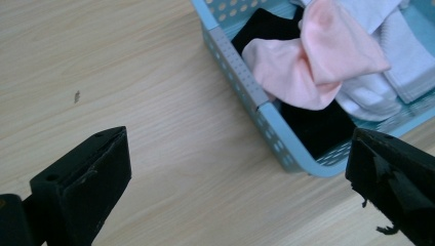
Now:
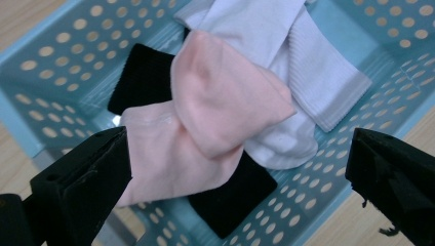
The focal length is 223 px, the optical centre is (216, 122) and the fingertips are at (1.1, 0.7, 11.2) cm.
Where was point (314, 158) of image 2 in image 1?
[396, 116]
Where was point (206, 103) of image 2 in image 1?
[322, 41]
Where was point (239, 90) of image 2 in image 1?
[350, 37]
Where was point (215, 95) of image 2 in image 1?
[333, 35]
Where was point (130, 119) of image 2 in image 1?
[259, 43]
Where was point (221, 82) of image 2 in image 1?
[339, 26]
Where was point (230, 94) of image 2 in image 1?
[343, 37]
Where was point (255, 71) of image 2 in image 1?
[362, 30]
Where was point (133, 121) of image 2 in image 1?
[262, 43]
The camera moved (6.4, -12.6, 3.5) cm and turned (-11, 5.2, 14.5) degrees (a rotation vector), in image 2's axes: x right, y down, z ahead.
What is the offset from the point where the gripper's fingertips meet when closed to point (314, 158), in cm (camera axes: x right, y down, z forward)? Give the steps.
In image 1: (396, 116)
Lens distortion: small
Corrected for the turn = (396, 116) rotated by (11, -5.2, -14.5) degrees = (359, 33)
Shift in y = 33 − 158 = -125 px
Pixels from centre = 33 − 122 = -89 px
Depth = (focal length × move down − pixels from centre × move ahead) / shift = (223 × (-12.6) − (-89) × 3.5) / (-125) = (-2809.8 − (-311.5)) / (-125) = -2498.3 / (-125) = 20.0 cm
Right of the camera = (x − centre x) × depth / focal length = (314 − 216) × 20.0 / 223 = 8.8 cm
Down from the camera = (y − centre y) × depth / focal length = (158 − 122) × 20.0 / 223 = 3.2 cm
Offset = (right, down, depth) − fingertips = (8.8, 3.2, 20.0) − (1.1, 0.7, 11.2) = (7.7, 2.5, 8.8) cm
Would closing now pinch that exact spot? no
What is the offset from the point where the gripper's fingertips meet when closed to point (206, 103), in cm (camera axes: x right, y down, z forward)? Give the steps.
In image 1: (322, 41)
Lens distortion: small
Corrected for the turn = (322, 41) rotated by (11, -5.2, -14.5) degrees = (277, -32)
Shift in y = -32 − 103 = -135 px
Pixels from centre = -32 − 122 = -154 px
Depth = (focal length × move down − pixels from centre × move ahead) / shift = (223 × (-12.6) − (-154) × 3.5) / (-135) = (-2809.8 − (-539)) / (-135) = -2270.8 / (-135) = 16.8 cm
Right of the camera = (x − centre x) × depth / focal length = (206 − 216) × 16.8 / 223 = -0.8 cm
Down from the camera = (y − centre y) × depth / focal length = (103 − 122) × 16.8 / 223 = -1.4 cm
Offset = (right, down, depth) − fingertips = (-0.8, -1.4, 16.8) − (1.1, 0.7, 11.2) = (-1.9, -2.1, 5.6) cm
Would closing now pinch that exact spot? no
